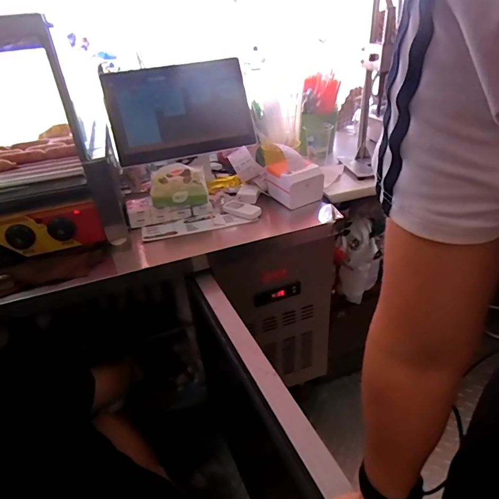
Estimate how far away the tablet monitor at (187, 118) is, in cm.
101.5
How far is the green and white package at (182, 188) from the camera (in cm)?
93.7
